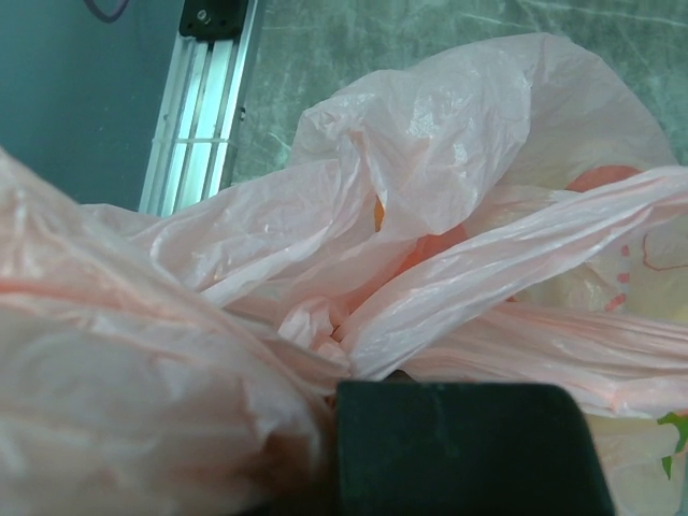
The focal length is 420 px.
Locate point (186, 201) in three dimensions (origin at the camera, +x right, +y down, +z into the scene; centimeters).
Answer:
(-15.5, -5.1, 39.4)

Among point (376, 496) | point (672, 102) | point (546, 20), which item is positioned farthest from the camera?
point (546, 20)

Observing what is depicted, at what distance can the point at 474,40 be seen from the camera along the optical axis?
0.326 meters

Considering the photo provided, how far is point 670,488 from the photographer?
0.599 ft

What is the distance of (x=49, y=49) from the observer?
0.481m

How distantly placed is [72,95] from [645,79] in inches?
21.60

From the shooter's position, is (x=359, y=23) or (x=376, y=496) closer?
(x=376, y=496)

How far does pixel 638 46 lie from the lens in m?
0.286

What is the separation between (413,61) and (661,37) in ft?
0.557

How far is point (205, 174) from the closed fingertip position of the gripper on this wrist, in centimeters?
29.2

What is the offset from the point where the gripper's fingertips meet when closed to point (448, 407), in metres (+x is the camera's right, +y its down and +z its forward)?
(0.013, -0.007, -0.116)

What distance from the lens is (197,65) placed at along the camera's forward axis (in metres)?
0.416

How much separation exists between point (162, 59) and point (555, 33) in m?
0.369

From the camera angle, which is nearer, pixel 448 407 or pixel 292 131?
pixel 448 407

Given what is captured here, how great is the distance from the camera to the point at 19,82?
48.9cm

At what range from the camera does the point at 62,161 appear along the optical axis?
458mm

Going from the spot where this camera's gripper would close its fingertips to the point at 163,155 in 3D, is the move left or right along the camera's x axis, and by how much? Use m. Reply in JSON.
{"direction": "left", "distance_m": 0.179}

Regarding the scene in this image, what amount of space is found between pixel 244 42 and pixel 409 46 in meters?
0.162

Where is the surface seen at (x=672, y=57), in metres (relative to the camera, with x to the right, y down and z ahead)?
(0.213, -0.132, 0.278)

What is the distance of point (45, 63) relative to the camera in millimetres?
483

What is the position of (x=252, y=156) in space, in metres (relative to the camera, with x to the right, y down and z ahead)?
(-0.090, -0.089, 0.379)

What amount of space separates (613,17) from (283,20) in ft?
0.890

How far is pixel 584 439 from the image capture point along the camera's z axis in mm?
32

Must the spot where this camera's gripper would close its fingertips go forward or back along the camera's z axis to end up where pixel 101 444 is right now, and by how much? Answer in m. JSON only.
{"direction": "back", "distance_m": 0.118}

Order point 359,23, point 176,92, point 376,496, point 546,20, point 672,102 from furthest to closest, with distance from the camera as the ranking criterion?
point 176,92, point 359,23, point 546,20, point 672,102, point 376,496

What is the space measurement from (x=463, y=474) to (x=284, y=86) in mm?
394
